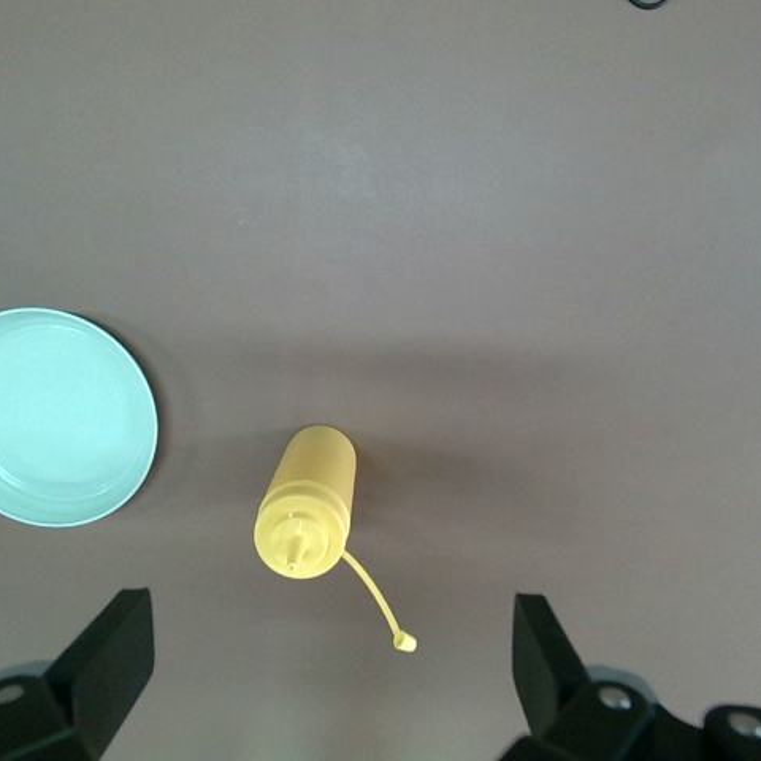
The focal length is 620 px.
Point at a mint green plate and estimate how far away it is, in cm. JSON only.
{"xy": [43, 403], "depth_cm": 55.0}
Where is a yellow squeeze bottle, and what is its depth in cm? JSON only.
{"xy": [303, 522], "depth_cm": 39.9}
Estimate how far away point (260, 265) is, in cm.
53.1
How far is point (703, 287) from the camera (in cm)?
53.5
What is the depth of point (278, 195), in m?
0.519
